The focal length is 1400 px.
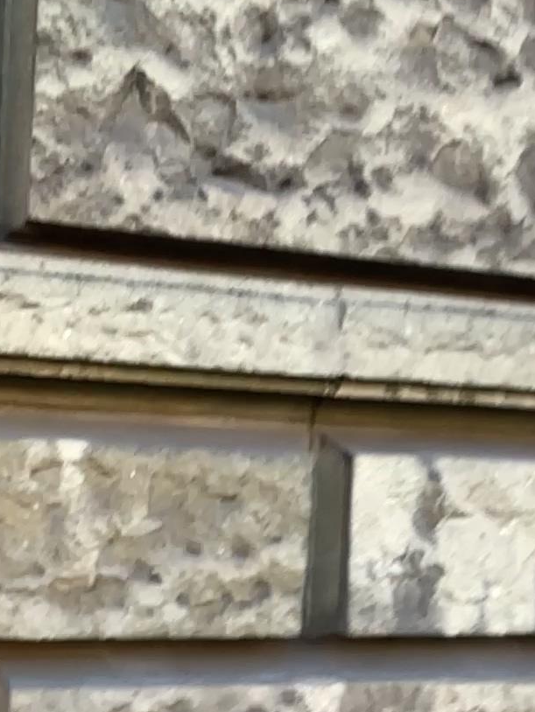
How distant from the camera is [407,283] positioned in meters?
1.91

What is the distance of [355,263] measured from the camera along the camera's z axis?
1895 mm

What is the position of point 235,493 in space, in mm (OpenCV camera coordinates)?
(-40, 179, 1824)

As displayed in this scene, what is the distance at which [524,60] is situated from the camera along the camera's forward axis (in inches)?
77.6

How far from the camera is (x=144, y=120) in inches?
71.5

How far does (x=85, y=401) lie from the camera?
182cm

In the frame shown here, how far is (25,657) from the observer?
5.73 ft

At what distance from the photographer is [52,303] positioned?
173cm

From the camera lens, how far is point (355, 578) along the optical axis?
1.88 m

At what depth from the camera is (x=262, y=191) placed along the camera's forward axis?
185cm
